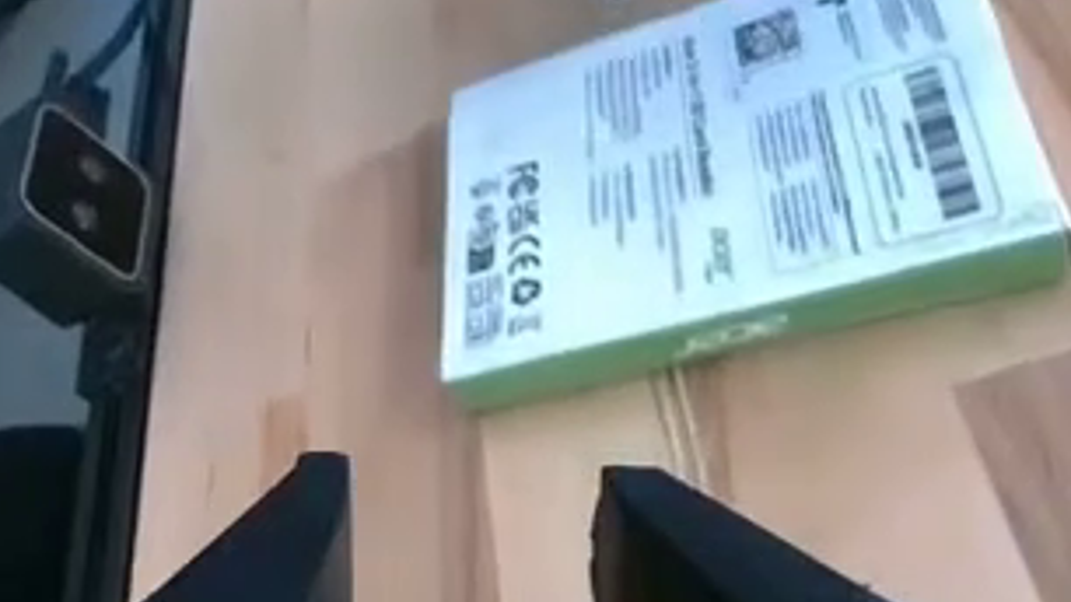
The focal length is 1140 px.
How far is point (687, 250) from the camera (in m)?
0.223
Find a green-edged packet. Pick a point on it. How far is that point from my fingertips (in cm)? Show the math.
Where the fingertips would meet: at (491, 501), depth ≈ 10.9 cm
Green-edged packet: at (750, 162), depth ≈ 22.6 cm
Forward = object depth - fingertip depth = 22.6 - 10.9 = 11.7 cm
Right of the fingertips ≈ 6.3 cm
Down from the fingertips ≈ -4.7 cm
Distance = √(forward² + right² + down²) = √(11.7² + 6.3² + (-4.7)²) = 14.1 cm
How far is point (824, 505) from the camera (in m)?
0.196
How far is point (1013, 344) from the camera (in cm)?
19.3
